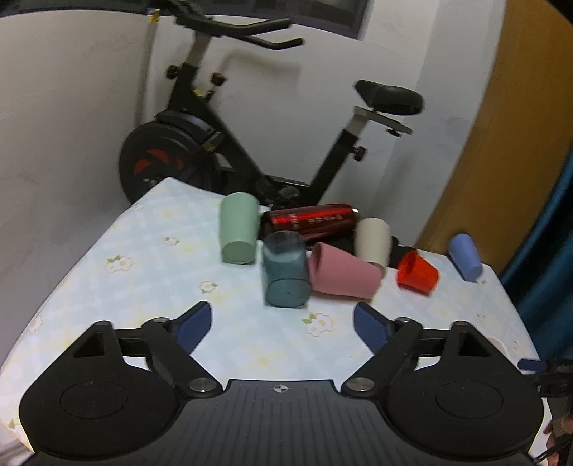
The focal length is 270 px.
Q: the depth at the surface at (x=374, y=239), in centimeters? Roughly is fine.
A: Somewhere near 44 centimeters.
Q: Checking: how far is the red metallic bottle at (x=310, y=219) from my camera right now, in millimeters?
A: Looks like 448 millimeters.
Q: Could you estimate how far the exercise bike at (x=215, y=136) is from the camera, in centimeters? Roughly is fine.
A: I'd estimate 81 centimeters.
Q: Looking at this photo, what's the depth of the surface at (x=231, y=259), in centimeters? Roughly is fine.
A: 39 centimeters from the camera.
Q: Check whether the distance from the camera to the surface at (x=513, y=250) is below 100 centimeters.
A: Yep.
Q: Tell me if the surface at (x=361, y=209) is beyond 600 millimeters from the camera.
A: Yep.
